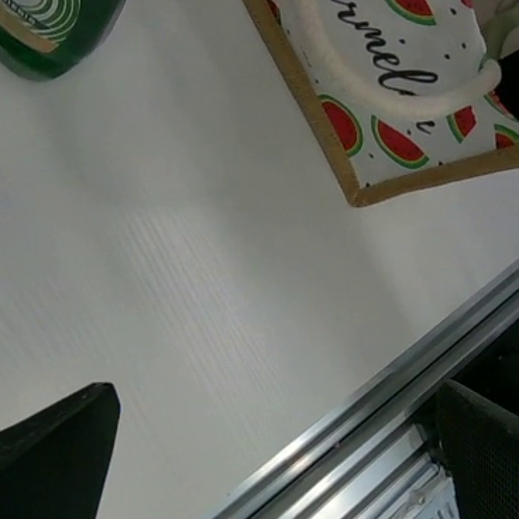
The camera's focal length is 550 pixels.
At which pixel can you see the bag, and how far away, in centimetres?
402,92, 31.8cm

Give a pixel on a green bottle, and its distance along the optical axis in centimetres.
37,20, 24.7cm

